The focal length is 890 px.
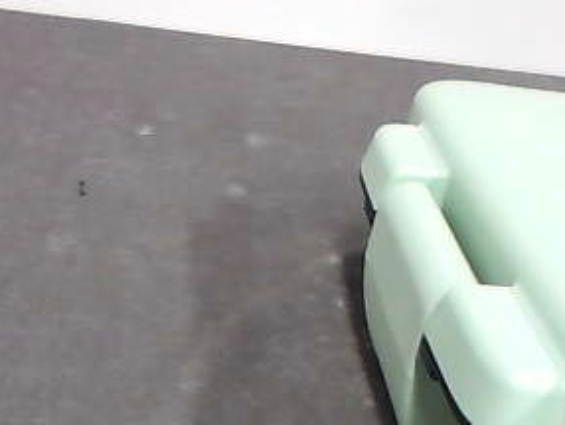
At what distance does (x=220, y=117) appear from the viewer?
56.7 cm

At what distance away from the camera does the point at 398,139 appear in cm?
36.0

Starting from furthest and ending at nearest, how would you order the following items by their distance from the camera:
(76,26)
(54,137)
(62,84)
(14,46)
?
(76,26) > (14,46) > (62,84) > (54,137)

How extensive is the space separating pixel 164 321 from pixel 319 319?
2.55 inches

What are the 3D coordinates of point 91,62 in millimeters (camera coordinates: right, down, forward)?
(-125, -98, 623)

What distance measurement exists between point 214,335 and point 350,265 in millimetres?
90

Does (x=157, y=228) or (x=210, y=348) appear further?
(x=157, y=228)

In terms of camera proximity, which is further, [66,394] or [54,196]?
[54,196]

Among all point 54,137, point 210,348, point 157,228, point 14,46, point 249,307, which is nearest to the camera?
point 210,348

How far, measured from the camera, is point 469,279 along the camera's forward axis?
276mm

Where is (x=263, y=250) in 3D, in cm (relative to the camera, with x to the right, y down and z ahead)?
(-0.9, 1.8, 42.8)

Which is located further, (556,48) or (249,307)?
(556,48)

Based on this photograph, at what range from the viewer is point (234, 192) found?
47.9cm

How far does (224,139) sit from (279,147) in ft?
0.107

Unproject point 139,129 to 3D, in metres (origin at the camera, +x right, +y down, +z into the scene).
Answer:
(-0.082, -0.047, 0.535)

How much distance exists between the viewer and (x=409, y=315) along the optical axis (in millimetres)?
291

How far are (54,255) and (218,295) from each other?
74 mm

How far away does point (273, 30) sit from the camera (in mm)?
716

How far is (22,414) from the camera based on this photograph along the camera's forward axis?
30.7cm

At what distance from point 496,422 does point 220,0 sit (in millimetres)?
530

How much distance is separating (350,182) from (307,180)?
0.025m

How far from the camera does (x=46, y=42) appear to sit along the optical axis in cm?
64.7

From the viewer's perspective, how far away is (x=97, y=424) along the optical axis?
0.306 metres
